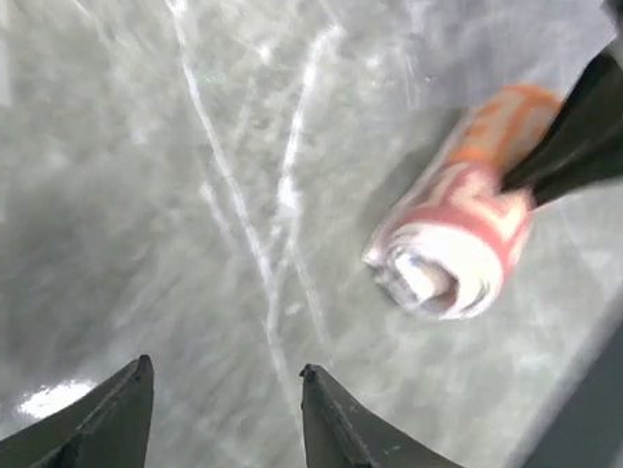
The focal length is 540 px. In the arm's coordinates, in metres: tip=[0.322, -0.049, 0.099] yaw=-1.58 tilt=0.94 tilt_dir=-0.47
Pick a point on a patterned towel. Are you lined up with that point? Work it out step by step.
Patterned towel: at (442, 252)
Where the gripper would land if it went straight down: (122, 337)
Gap right in the picture ≈ 0.140 m
Gap up in the picture ≈ 0.038 m
Picture right, in the arm's axes = (cos(yaw), sin(yaw)) = (cos(-1.58), sin(-1.58)) = (-0.009, -1.000)
Picture up, in the arm's axes = (-sin(yaw), cos(yaw)) = (1.000, -0.009)
Move = gap right × picture right + gap up × picture up = 0.140 × (-0.009, -1.000) + 0.038 × (1.000, -0.009) = (0.037, -0.140) m
New position = tip + move = (0.322, -0.049) + (0.037, -0.140) = (0.359, -0.189) m
Length of the move = √(0.037² + (-0.140)²) = 0.145 m
Lined up (within 0.02 m)? 0.145 ≥ 0.02, so no
